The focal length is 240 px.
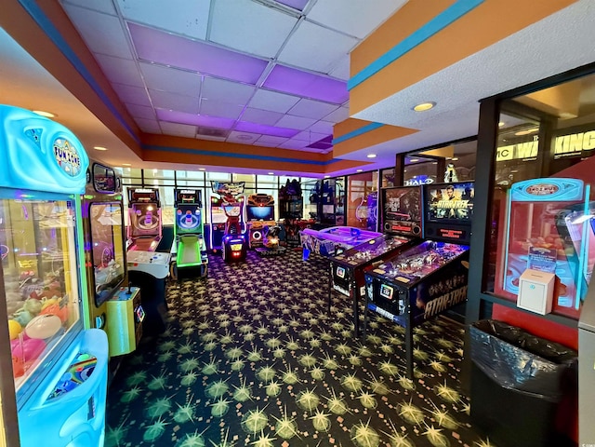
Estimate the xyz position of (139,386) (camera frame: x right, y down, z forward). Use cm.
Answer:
(-135, 140, 206)

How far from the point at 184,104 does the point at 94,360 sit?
11.8 feet

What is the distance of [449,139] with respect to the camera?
131 inches

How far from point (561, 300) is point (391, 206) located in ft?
6.37

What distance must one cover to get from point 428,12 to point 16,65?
273 cm

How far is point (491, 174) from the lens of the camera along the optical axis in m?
1.85

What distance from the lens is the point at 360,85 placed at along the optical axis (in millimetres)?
2217

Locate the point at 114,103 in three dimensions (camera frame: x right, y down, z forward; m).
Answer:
(-2.47, -1.62, 3.25)

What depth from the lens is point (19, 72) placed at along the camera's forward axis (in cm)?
166

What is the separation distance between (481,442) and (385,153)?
3797 millimetres

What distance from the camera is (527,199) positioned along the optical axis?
163cm

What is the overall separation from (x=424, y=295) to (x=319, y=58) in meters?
2.56

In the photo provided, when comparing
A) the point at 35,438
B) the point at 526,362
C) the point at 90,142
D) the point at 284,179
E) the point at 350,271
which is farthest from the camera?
the point at 284,179

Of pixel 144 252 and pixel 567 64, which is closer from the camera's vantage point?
pixel 567 64

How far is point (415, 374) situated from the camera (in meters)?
2.21

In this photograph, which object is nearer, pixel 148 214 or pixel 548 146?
pixel 548 146

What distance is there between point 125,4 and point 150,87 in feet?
4.98

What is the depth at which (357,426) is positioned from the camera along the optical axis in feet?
5.63

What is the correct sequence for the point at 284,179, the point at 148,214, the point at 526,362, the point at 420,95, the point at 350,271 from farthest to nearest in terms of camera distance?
the point at 284,179 → the point at 148,214 → the point at 350,271 → the point at 420,95 → the point at 526,362

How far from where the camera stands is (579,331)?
3.38 ft

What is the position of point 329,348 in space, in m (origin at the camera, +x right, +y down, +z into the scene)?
(0.35, 1.35, 2.60)

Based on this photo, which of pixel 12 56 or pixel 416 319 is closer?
pixel 12 56

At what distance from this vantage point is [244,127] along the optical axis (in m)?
4.83
